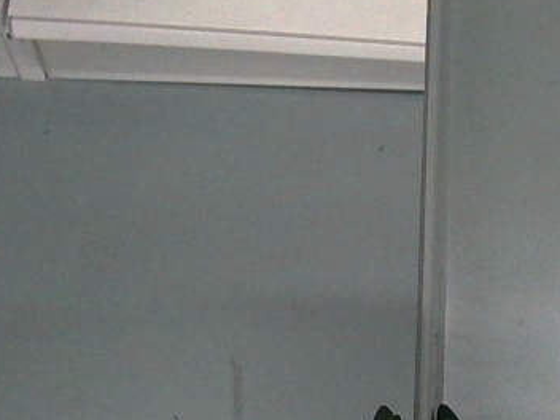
From the camera's viewpoint, is pixel (549, 336) closer in than pixel (241, 409)? Write 1 for yes and 0 for no. -> 1
Pixel (538, 333) — depth? Tell me briefly. -> 105mm or so.
How far is pixel (503, 80) away from pixel (538, 333)? Tell me briefly. -> Looks like 50mm.
